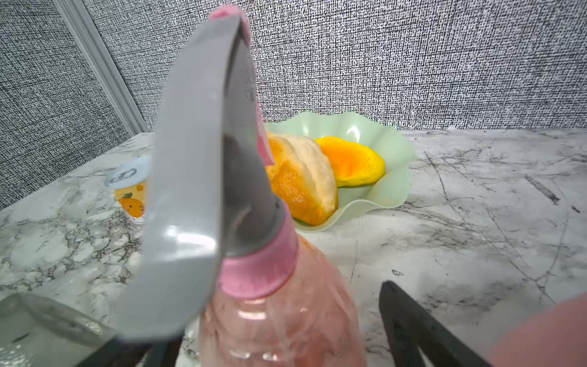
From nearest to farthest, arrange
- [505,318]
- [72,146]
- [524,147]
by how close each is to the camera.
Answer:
[505,318]
[524,147]
[72,146]

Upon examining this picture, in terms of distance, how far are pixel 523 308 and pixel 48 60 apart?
0.856 m

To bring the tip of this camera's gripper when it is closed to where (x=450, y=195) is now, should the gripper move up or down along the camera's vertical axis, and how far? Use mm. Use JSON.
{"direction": "up", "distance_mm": 31}

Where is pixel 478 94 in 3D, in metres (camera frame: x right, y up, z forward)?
(0.323, 0.132, 0.344)

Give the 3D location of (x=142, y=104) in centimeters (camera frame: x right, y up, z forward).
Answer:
(-41.7, 20.0, 59.5)

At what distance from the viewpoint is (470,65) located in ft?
1.077

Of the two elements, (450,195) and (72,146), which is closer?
(450,195)

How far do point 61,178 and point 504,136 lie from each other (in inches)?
33.27

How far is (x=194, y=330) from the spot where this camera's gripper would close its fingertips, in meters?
0.126

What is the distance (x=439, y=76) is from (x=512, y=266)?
0.979 feet

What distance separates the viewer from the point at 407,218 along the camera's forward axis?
22.5cm

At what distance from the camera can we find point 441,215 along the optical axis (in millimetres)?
222

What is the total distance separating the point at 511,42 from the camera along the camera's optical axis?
30.0 cm

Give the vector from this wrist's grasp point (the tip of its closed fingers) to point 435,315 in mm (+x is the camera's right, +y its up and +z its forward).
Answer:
(111, -45, 59)

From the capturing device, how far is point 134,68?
537mm

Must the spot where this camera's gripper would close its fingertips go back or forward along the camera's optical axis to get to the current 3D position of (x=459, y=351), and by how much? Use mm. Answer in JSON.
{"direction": "back", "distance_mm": 38}

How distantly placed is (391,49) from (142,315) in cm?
44.2

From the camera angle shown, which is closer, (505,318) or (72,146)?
(505,318)

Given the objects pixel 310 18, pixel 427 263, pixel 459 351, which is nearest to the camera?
pixel 459 351

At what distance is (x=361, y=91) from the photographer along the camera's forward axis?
404 mm

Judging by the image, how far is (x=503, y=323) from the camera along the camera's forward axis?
0.472ft

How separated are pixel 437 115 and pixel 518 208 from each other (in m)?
0.215

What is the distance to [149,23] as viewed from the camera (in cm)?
46.3

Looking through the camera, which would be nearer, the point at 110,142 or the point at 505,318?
the point at 505,318

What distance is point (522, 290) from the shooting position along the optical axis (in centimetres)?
15.8

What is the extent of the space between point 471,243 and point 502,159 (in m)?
0.167

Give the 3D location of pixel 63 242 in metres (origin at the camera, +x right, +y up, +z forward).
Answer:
(-0.309, -0.083, 0.284)
